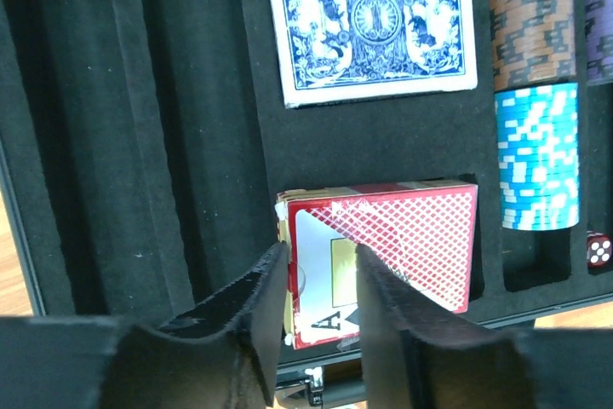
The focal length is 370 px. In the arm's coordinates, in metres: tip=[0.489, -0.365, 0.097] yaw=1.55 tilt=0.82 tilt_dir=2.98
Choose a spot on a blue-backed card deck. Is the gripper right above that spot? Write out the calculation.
Blue-backed card deck: at (367, 48)
Spot straight below the gripper: (321, 250)
Error right in the image ≈ 0.021 m
Error up in the image ≈ 0.085 m
Image right, in the arm's axes = (cos(yaw), sin(yaw)) = (cos(1.55), sin(1.55)) = (0.021, 1.000)
Image up, in the arm's axes = (-sin(yaw), cos(yaw)) = (-1.000, 0.021)
Move = error right × image right + error up × image up = 0.021 × (0.021, 1.000) + 0.085 × (-1.000, 0.021) = (-0.085, 0.023) m
Target = tip + move = (0.489, -0.365) + (-0.085, 0.023) = (0.404, -0.342) m
Distance to move = √((-0.085)² + 0.023²) = 0.088 m
Lined up (within 0.02 m)? 0.088 ≥ 0.02, so no
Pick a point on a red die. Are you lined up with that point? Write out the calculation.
Red die: at (598, 239)
Spot straight below the gripper: (321, 250)
Error right in the image ≈ 0.165 m
Error up in the image ≈ -0.003 m
Image right, in the arm's axes = (cos(yaw), sin(yaw)) = (cos(1.55), sin(1.55)) = (0.021, 1.000)
Image up, in the arm's axes = (-sin(yaw), cos(yaw)) = (-1.000, 0.021)
Move = error right × image right + error up × image up = 0.165 × (0.021, 1.000) + (-0.003) × (-1.000, 0.021) = (0.006, 0.165) m
Target = tip + move = (0.489, -0.365) + (0.006, 0.165) = (0.495, -0.200) m
Distance to move = √(0.006² + 0.165²) = 0.165 m
Lined up (within 0.02 m)? 0.165 ≥ 0.02, so no
